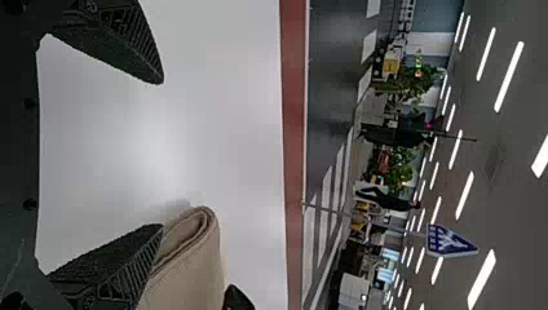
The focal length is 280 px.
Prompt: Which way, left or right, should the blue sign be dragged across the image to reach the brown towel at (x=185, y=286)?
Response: Left.

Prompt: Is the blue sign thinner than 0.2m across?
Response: No.

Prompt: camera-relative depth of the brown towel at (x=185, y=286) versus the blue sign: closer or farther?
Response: Closer.

